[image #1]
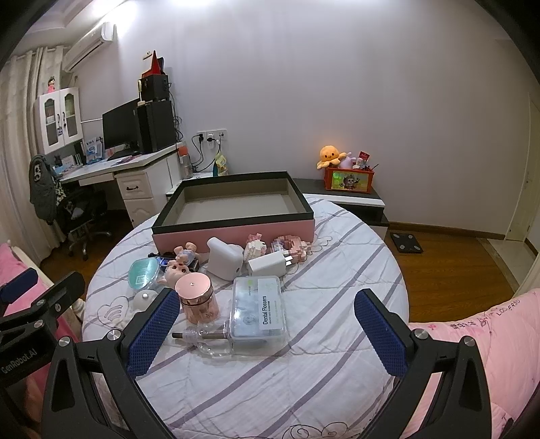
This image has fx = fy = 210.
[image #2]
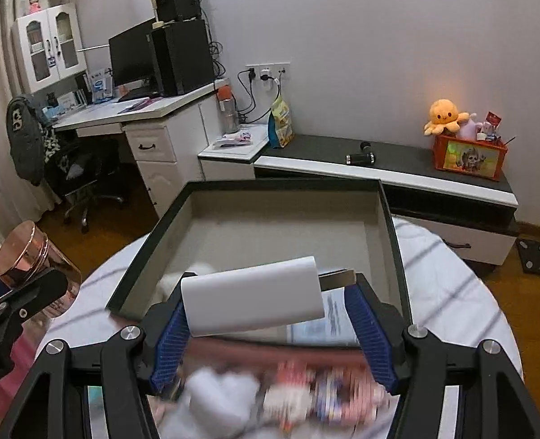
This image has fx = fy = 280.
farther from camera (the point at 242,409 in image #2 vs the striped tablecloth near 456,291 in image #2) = striped tablecloth near 456,291 in image #2
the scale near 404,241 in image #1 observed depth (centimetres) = 143.7
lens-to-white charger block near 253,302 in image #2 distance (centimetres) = 9.1
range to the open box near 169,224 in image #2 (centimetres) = 35.2
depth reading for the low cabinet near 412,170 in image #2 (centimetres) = 102.0
